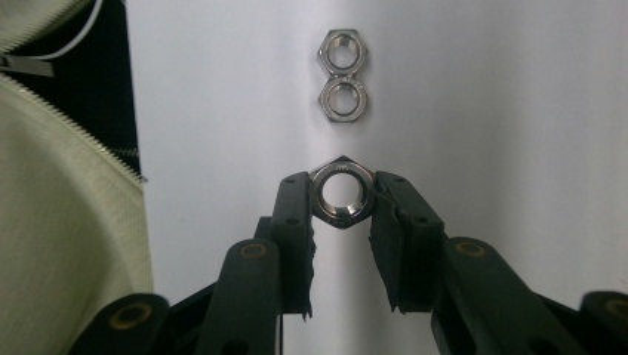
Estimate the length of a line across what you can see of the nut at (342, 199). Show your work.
True size: about 2.6 cm
Edge pixels: (342, 157), (342, 228)
Apparent size = 228 - 157 = 71 px
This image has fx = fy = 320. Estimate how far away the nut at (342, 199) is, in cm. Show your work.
Depth = focal length * true size / apparent size = 320 * 2.6 / 71 = 11.7 cm
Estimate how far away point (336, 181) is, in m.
0.161
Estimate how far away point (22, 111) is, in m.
0.162
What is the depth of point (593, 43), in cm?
15.2
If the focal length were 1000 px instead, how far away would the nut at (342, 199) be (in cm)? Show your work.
Depth = focal length * true size / apparent size = 1000 * 2.6 / 71 = 36.6 cm
